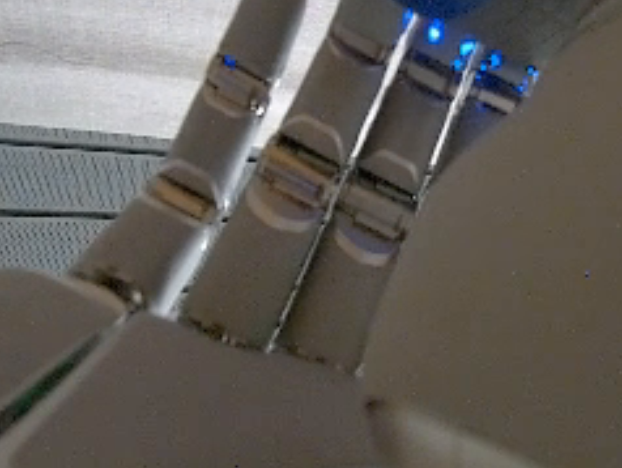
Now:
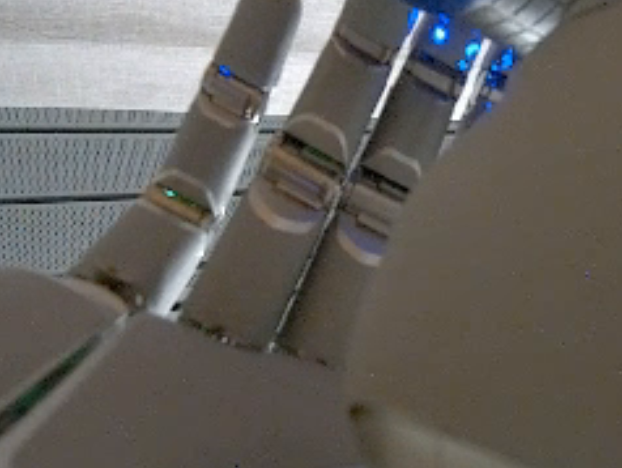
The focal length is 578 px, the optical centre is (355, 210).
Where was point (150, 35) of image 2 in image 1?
[167, 67]
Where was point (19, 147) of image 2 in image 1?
[28, 160]
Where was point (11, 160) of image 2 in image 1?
[19, 172]
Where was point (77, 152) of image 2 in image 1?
[84, 169]
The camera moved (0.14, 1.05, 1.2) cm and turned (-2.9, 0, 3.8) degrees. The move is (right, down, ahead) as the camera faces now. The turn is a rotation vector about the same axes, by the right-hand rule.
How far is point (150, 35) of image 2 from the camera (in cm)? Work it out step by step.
Match in image 1: (167, 67)
Lens distortion: small, but non-square pixels can throw off triangulation
Estimated depth ≈ 66.2 cm
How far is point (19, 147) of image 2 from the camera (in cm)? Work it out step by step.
Match in image 1: (28, 160)
Lens distortion: small
Corrected for the turn = (28, 160) rotated by (2.9, 0, -3.8) degrees = (23, 152)
Disparity in y = 152 - 147 = 5 px, too small to triangulate
Estimated depth ≈ 147.8 cm
